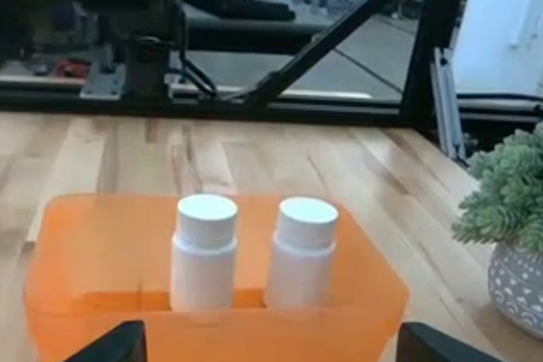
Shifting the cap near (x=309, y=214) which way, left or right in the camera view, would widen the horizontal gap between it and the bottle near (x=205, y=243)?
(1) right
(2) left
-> 1
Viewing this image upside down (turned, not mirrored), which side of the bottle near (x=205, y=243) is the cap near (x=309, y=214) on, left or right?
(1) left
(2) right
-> 1
